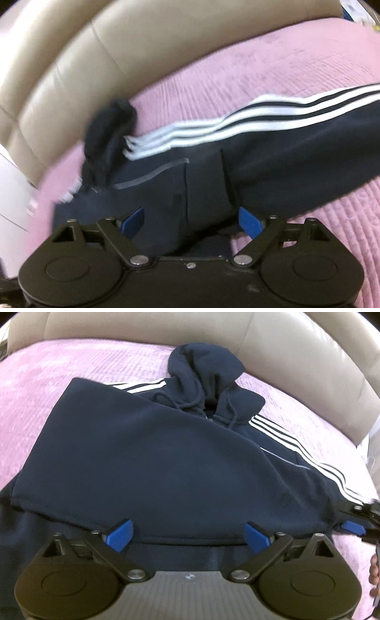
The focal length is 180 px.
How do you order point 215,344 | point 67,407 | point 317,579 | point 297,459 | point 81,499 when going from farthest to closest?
point 215,344 → point 297,459 → point 67,407 → point 81,499 → point 317,579

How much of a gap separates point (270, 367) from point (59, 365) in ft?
1.985

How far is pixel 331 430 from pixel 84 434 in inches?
33.26

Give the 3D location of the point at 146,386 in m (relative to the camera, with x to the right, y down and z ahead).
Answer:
(-0.073, -0.149, 0.255)

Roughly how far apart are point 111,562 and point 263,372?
629mm

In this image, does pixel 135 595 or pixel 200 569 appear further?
pixel 200 569

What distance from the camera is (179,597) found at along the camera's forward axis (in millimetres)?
48

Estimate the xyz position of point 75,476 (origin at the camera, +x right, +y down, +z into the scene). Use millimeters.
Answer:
(-107, -1, 139)

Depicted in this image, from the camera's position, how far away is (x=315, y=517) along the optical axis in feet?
0.646

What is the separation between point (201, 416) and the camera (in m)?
0.242

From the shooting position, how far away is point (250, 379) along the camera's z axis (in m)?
0.464

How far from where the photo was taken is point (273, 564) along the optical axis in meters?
0.066

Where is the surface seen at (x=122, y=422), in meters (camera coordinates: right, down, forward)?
(-0.074, -0.060, 0.177)

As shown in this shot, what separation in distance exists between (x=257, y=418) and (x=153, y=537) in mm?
293

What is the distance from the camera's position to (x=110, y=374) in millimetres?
270

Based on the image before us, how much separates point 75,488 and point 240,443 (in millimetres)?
176

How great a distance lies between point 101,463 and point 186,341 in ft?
1.546

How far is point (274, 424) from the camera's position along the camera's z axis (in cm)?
32.7

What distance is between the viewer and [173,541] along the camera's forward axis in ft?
0.475

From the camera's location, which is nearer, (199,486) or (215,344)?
(199,486)

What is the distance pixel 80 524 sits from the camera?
0.122 meters

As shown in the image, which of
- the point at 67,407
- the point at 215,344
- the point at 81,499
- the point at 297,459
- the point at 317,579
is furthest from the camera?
the point at 215,344

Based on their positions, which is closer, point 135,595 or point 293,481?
point 135,595
